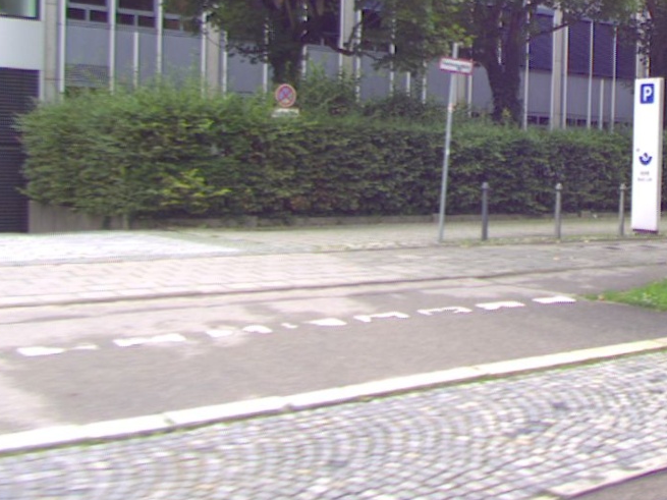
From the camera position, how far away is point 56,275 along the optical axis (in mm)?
11022

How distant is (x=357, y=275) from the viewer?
37.3 feet

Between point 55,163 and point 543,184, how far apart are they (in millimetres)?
10397

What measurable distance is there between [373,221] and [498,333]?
1181cm

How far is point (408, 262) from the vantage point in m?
12.7

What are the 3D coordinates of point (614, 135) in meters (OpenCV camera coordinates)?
(6.78, -2.64, 23.62)

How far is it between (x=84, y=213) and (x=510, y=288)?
44.4 feet

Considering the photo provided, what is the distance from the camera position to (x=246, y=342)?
26.9 feet

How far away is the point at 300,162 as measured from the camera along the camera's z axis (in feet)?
63.9

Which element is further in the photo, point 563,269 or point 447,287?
point 563,269

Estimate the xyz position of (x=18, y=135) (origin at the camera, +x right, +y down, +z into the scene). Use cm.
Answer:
(-704, -255, 2463)

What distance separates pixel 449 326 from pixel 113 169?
478 inches

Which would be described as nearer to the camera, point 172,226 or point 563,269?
point 563,269

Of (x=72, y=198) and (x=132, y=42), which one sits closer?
(x=72, y=198)

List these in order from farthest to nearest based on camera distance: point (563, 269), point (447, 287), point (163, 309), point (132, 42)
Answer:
point (132, 42), point (563, 269), point (447, 287), point (163, 309)

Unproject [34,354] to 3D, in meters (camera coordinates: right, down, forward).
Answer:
(-2.06, 0.70, 7.67)

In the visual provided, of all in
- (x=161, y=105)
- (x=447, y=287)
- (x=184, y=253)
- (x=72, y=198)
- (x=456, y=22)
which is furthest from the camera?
(x=456, y=22)

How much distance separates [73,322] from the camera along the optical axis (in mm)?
8725

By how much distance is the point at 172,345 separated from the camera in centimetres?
796

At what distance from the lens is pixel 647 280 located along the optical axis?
11.0m

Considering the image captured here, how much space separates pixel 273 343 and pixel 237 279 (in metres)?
2.77

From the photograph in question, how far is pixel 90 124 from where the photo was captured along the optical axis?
20186mm

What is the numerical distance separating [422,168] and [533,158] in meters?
3.08
